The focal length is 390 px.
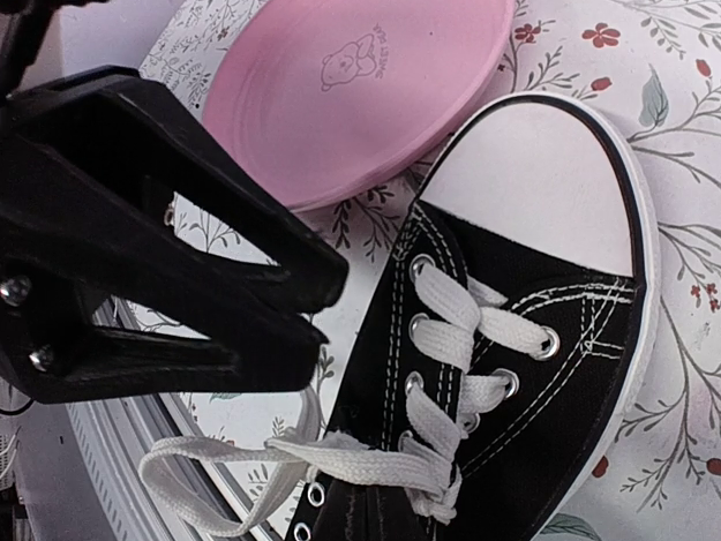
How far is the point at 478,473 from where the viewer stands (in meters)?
0.102

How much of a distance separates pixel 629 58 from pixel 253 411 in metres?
0.239

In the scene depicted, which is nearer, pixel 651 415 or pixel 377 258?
pixel 651 415

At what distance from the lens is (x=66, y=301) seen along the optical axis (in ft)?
0.238

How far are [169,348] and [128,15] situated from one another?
644mm

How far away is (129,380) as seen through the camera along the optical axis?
2.95 inches

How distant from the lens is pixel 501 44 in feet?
0.409

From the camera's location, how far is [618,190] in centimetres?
9.0

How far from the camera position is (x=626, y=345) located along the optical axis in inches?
3.39

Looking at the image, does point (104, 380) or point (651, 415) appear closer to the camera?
point (104, 380)

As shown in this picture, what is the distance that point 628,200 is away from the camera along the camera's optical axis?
0.089 metres

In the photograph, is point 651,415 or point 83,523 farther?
point 83,523

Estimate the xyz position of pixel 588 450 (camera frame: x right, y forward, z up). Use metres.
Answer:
(0.062, 0.087, -0.049)

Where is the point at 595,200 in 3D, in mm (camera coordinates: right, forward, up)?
(63, 92, 19)

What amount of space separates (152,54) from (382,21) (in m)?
0.416

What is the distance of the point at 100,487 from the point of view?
0.849ft

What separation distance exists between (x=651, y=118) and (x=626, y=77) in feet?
0.072

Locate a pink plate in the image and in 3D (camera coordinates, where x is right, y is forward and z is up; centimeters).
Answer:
(360, 87), at (0.0, 19.0, 9.6)
